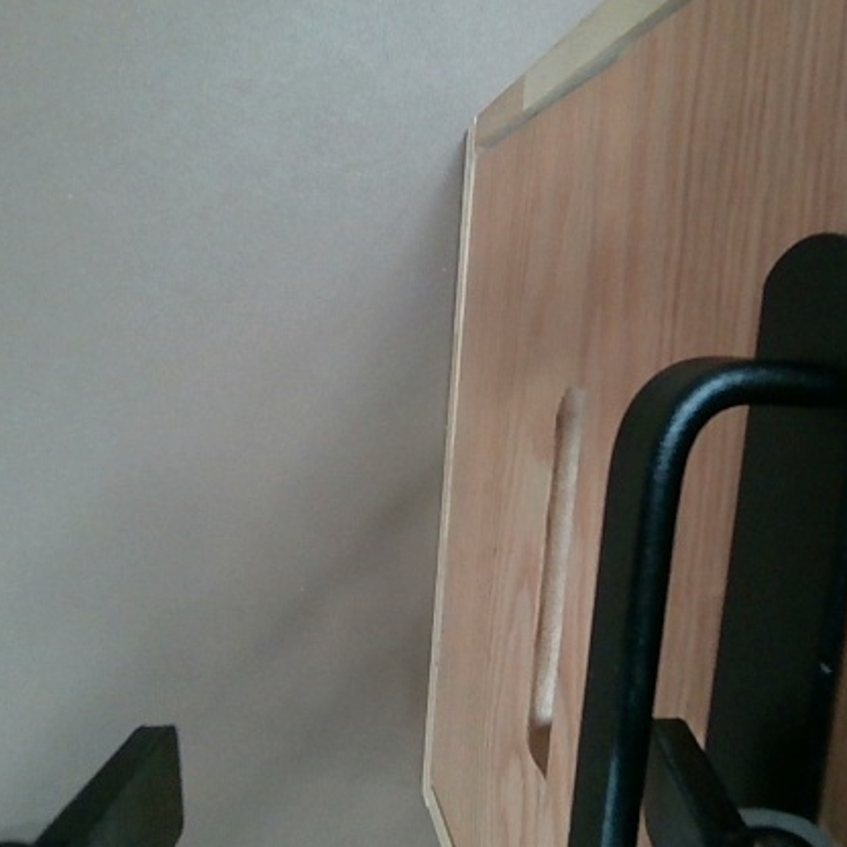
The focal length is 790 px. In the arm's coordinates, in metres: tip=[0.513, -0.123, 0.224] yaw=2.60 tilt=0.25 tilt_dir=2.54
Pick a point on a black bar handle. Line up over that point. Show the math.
Black bar handle: pixel (624, 615)
Going straight down, the gripper lands at: (327, 483)
Gap right in the picture ≈ 0.028 m
Gap up in the picture ≈ 0.032 m (measured in the arm's xy plane; from this camera angle, the point appears below the landing spot)
Picture right, in the arm's axes = (cos(yaw), sin(yaw)) = (cos(2.60), sin(2.60)) = (-0.857, 0.516)
Picture up, in the arm's axes = (-sin(yaw), cos(yaw)) = (-0.516, -0.857)
Move = gap right · picture right + gap up · picture up = 0.028 · (-0.857, 0.516) + 0.032 · (-0.516, -0.857) = (-0.041, -0.013) m
Goal = tip + move = (0.513, -0.123) + (-0.041, -0.013) = (0.472, -0.136) m
Distance to move = √((-0.041)² + (-0.013)²) = 0.043 m
Lined up before the move (within 0.02 m)? 0.043 ≥ 0.02, so no
